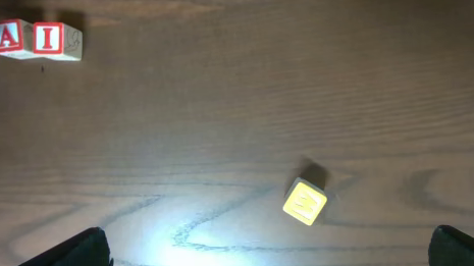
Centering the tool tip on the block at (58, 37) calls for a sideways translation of 0.193 m left.
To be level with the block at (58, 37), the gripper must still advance 0.240 m.
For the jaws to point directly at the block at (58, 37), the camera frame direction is up.
